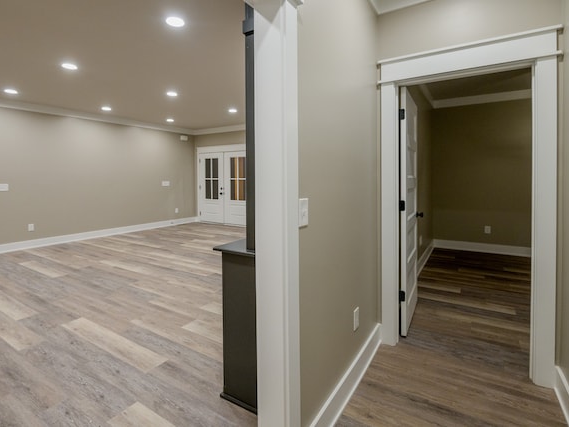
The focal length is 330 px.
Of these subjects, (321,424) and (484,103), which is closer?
(321,424)

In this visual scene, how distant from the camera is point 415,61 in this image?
227cm

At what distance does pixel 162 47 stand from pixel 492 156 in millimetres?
5137

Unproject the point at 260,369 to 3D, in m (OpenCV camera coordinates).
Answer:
(-0.10, 0.67, 1.41)

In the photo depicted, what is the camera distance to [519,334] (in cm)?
272

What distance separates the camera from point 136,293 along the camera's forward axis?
139 inches

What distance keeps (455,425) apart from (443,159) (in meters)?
4.98

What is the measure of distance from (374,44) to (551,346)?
7.19 ft

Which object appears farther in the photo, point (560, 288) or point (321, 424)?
point (560, 288)

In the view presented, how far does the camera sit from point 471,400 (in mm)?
1898

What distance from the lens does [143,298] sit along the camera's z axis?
3.40 m

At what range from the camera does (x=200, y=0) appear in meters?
2.44

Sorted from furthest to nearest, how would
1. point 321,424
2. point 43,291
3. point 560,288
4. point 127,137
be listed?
point 127,137 > point 43,291 > point 560,288 > point 321,424

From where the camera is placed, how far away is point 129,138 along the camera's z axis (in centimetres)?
738

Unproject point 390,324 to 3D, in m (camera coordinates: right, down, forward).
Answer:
(0.79, 0.83, 2.51)

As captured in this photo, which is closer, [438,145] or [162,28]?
[162,28]

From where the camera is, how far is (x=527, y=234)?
533 cm

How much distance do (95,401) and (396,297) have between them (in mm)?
2056

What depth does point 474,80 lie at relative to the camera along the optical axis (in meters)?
4.50

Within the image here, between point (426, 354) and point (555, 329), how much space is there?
0.77 metres

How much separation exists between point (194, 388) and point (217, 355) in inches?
14.9

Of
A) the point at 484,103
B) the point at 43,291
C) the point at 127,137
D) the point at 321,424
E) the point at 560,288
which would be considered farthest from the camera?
the point at 127,137

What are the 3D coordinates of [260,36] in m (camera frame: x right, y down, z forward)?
(-0.10, -0.69, 1.29)
